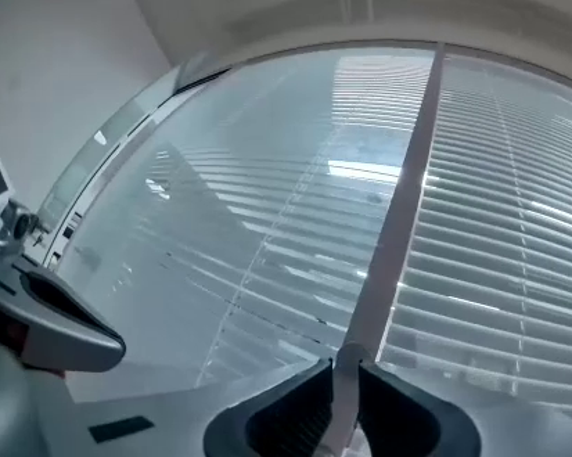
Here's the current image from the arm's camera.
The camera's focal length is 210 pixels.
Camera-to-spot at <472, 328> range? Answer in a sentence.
The spot at <472, 328> lies at roughly 11.1 cm from the camera.
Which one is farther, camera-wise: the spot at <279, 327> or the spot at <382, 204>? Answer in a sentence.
When the spot at <279, 327> and the spot at <382, 204> are compared by camera distance, the farther is the spot at <382, 204>.
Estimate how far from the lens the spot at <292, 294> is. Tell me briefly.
The spot at <292, 294> sits 21.0 cm from the camera.
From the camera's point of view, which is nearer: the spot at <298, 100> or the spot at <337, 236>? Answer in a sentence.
Of the spot at <298, 100> and the spot at <337, 236>, the lower depth value goes to the spot at <337, 236>.
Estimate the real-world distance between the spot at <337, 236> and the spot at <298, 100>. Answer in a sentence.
The segment joining the spot at <337, 236> and the spot at <298, 100> has a length of 40.6 cm.
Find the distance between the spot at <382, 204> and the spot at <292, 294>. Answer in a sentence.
The spot at <382, 204> and the spot at <292, 294> are 14.4 cm apart.
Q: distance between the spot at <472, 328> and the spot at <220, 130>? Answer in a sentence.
The vector from the spot at <472, 328> to the spot at <220, 130> has a length of 61.5 cm.
